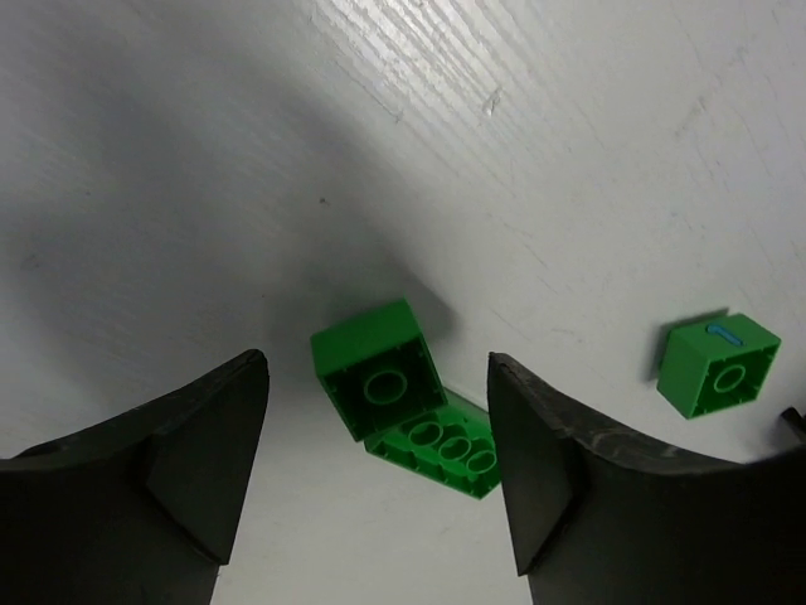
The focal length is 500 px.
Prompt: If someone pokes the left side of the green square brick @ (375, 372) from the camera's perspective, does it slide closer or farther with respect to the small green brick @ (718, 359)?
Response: closer

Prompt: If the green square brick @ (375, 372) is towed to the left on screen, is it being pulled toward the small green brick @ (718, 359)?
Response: no

